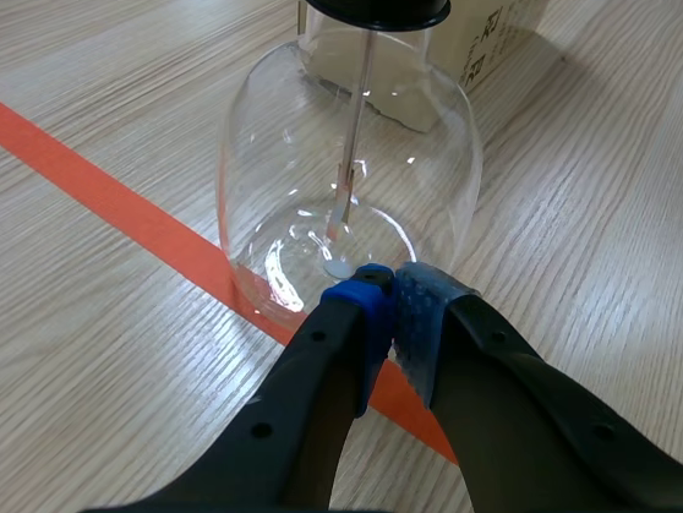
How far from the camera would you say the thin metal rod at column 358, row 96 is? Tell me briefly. The thin metal rod at column 358, row 96 appears at a camera distance of 12.9 cm.
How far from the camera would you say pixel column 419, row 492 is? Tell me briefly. Pixel column 419, row 492 appears at a camera distance of 15.8 cm.
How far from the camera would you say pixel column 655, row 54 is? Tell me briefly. Pixel column 655, row 54 appears at a camera distance of 36.3 cm.
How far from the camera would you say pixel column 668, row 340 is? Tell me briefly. Pixel column 668, row 340 appears at a camera distance of 20.3 cm.
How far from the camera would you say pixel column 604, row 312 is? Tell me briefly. Pixel column 604, row 312 appears at a camera distance of 21.0 cm.
